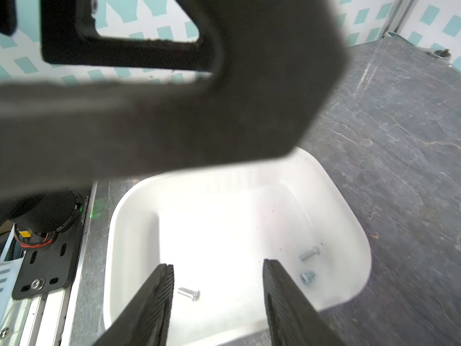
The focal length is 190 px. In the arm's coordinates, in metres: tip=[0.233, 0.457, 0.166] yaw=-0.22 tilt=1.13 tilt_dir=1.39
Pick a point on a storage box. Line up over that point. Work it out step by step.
Storage box: pixel (113, 227)
Where the gripper would land: (230, 305)
Offset right in the picture ~ -0.122 m
Offset up in the picture ~ 0.061 m
Picture right, in the arm's axes = (cos(yaw), sin(yaw)) = (cos(-0.22), sin(-0.22)) = (0.976, -0.218)
Picture up, in the arm's axes = (-sin(yaw), cos(yaw)) = (0.218, 0.976)
Move = offset right * picture right + offset up * picture up = -0.122 * (0.976, -0.218) + 0.061 * (0.218, 0.976) = (-0.106, 0.086) m
New position = tip + move = (0.233, 0.457) + (-0.106, 0.086) = (0.127, 0.543) m
Length of the move = sqrt((-0.106)**2 + 0.086**2) = 0.136 m
Lined up before the move (within 0.02 m)? 0.136 >= 0.02, so no
